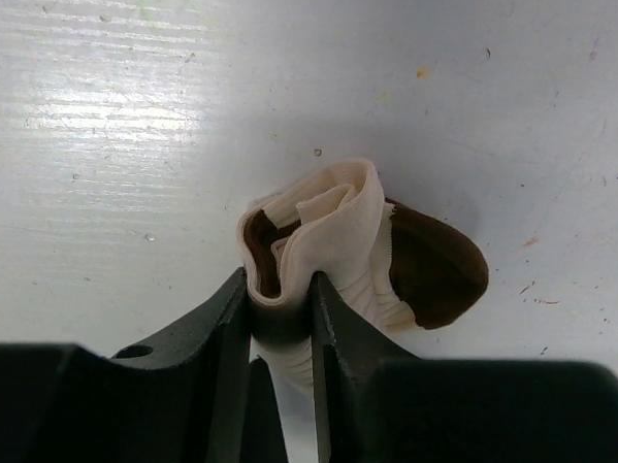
Between the surface at (45, 258) and the surface at (388, 75), which is further from where the shot was taken?
A: the surface at (388, 75)
B: the surface at (45, 258)
B
Estimate, in the real 3D scene, the distance from the surface at (537, 261) to the surface at (98, 164).
A: 13.8 inches
B: 4.0 inches
C: 7.4 inches
D: 25.9 inches
C
distance camera the surface at (475, 140)
A: 10.3 inches
B: 3.4 inches
C: 1.9 inches
D: 5.9 inches
D
